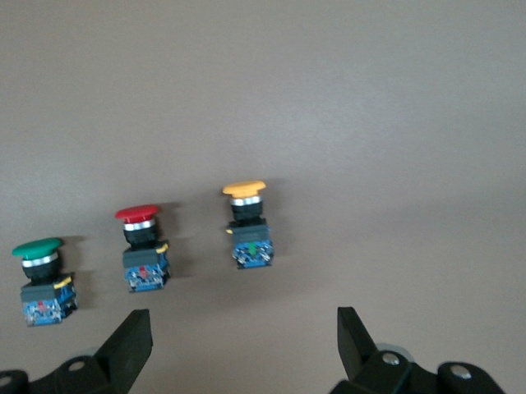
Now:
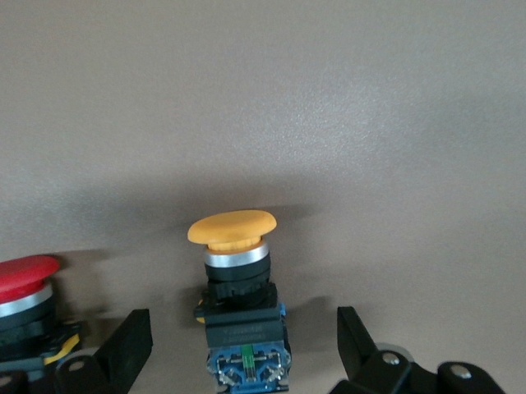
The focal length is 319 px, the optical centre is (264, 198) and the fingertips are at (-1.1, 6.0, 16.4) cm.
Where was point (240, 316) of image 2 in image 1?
[248, 229]
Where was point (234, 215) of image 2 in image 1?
[244, 182]
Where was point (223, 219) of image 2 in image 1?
[238, 183]
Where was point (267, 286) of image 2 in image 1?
[261, 216]
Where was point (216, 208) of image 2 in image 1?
[235, 179]
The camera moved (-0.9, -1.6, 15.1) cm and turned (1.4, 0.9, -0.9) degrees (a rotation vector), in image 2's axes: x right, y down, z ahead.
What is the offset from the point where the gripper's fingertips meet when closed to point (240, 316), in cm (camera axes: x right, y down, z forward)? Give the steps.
Same point in image 1: (248, 229)
Lens distortion: small
Corrected for the turn = (248, 229) rotated by (-1.4, -0.9, 0.9) degrees = (242, 237)
Parallax in y = 237 − 316 = -79 px
Pixels from centre = 237 − 198 = 39 px
Depth = (focal length × move down − pixels from centre × move ahead) ÷ parallax = (319 × (-1.6) − 39 × 15.1) ÷ (-79) = (-510.4 − 588.9) ÷ (-79) = -1099.3 ÷ (-79) = 13.9 cm
Right of the camera = (x − centre x) × depth ÷ focal length = (240 − 264) × 13.9 ÷ 319 = -1.0 cm
Down from the camera = (y − centre y) × depth ÷ focal length = (316 − 198) × 13.9 ÷ 319 = 5.1 cm
From the fingertips = (right, down, depth) − fingertips = (-1.0, 5.1, 13.9) − (-1.1, 6.0, 16.4) = (0.1, -0.9, -2.5) cm
Would the fingertips close on that exact spot? maybe
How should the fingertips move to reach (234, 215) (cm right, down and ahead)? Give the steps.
Same point in image 1: (244, 182)
Lens distortion: small
Corrected for the turn = (244, 182) rotated by (-1.4, -0.9, 0.9) degrees = (239, 189)
Parallax in y = 189 − 215 = -26 px
Pixels from centre = 189 − 198 = -9 px
Depth = (focal length × move down − pixels from centre × move ahead) ÷ parallax = (319 × (-1.6) − (-9) × 15.1) ÷ (-26) = (-510.4 − (-135.9)) ÷ (-26) = -374.5 ÷ (-26) = 14.4 cm
Right of the camera = (x − centre x) × depth ÷ focal length = (234 − 264) × 14.4 ÷ 319 = -1.4 cm
Down from the camera = (y − centre y) × depth ÷ focal length = (215 − 198) × 14.4 ÷ 319 = 0.8 cm
From the fingertips = (right, down, depth) − fingertips = (-1.4, 0.8, 14.4) − (-1.1, 6.0, 16.4) = (-0.3, -5.2, -2.0) cm
Would the fingertips close on that exact spot? no
